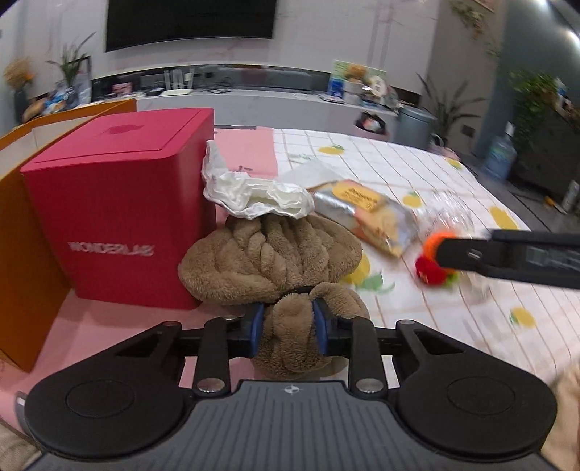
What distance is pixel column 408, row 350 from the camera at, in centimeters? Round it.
Close to 8 centimeters.

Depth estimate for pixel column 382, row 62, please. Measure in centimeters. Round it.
About 157 centimeters from the camera.

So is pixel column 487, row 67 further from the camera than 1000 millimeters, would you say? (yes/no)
Yes

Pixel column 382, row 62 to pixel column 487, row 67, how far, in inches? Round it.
Roughly 42 inches.

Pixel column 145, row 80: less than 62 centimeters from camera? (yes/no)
No

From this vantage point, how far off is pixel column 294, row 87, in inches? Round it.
I'd estimate 67 inches.

